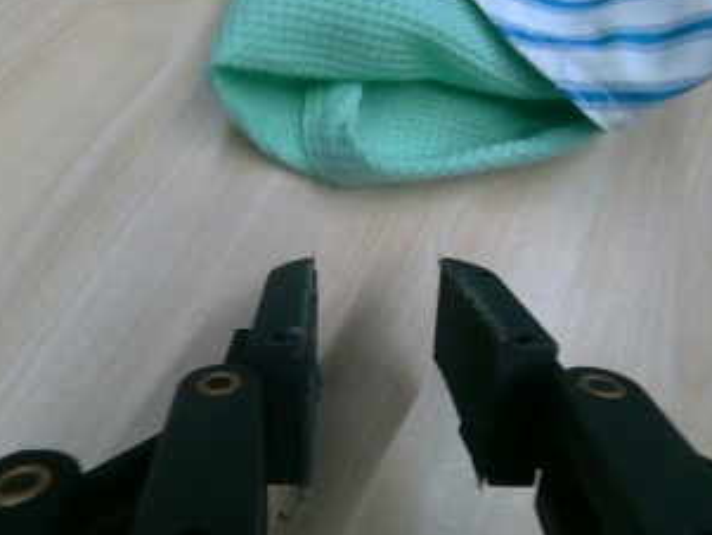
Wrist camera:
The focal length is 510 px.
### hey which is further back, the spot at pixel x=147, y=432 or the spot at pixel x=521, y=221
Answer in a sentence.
The spot at pixel x=521, y=221 is deeper.

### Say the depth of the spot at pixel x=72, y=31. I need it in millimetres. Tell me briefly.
Estimated at 135mm.

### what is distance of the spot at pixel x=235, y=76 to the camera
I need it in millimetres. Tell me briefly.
Depth: 127mm.

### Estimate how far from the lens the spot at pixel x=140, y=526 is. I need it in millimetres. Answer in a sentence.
That's 47mm.

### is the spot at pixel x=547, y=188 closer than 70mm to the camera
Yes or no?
No.

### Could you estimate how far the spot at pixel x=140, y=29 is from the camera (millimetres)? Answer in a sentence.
It's roughly 139mm from the lens.

